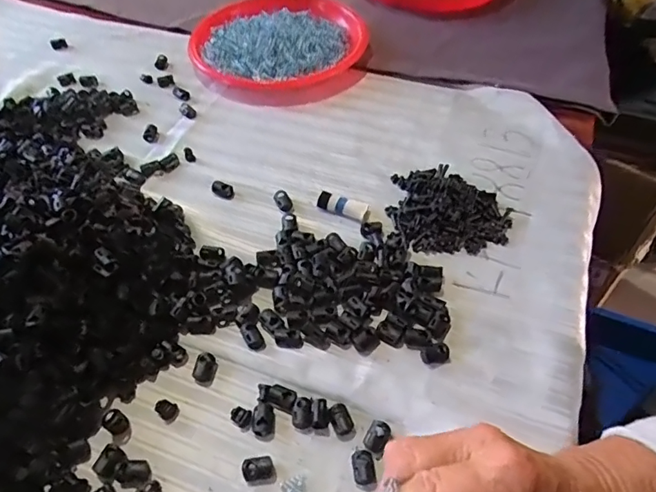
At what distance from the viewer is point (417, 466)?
235 millimetres

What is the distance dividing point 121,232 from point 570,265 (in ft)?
1.218

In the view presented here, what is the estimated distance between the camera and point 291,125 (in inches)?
21.67

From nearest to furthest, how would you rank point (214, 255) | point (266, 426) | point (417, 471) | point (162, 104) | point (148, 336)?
point (417, 471) → point (266, 426) → point (148, 336) → point (214, 255) → point (162, 104)

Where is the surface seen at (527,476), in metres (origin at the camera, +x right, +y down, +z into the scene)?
(0.092, 0.106, 0.219)

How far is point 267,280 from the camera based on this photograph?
406mm

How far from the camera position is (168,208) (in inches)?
17.55

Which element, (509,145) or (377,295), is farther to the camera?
(509,145)

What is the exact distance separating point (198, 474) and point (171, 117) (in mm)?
395

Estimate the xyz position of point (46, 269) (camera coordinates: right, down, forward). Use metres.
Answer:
(-0.204, 0.017, 0.354)

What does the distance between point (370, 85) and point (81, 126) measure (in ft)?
1.082

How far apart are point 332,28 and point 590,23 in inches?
12.35

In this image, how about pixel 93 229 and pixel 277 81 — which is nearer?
pixel 93 229

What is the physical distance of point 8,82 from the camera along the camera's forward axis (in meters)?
0.607

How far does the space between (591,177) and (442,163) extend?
5.48 inches

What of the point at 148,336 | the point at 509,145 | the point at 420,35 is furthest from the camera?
the point at 420,35

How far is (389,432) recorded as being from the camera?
0.327 metres

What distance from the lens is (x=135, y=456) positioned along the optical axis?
0.323 metres

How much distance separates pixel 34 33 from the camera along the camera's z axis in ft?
2.233

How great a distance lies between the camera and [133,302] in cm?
37.3

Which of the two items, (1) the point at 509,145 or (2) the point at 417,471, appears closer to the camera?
(2) the point at 417,471

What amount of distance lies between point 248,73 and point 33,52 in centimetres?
30.2

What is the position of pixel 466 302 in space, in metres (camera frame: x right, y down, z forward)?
(0.112, 0.046, 0.391)
